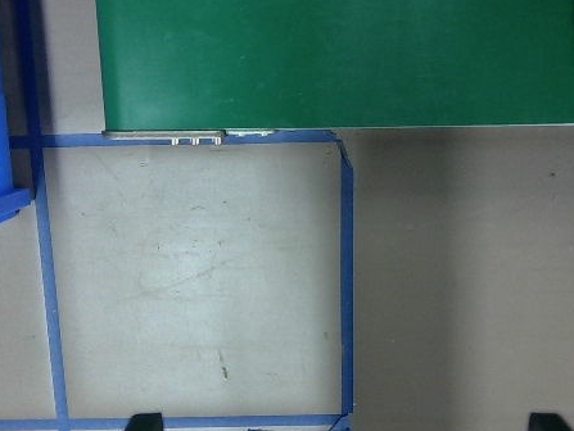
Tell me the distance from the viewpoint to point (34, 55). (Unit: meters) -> 0.451 m.
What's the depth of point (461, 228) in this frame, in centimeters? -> Roughly 47.0 cm.
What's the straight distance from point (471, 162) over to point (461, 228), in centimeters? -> That's roughly 5.4 cm.
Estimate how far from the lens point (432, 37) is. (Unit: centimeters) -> The camera is 37.4 cm from point (432, 37).
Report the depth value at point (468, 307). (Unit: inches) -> 19.0 in, roughly.
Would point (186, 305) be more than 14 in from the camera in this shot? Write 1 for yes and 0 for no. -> 1
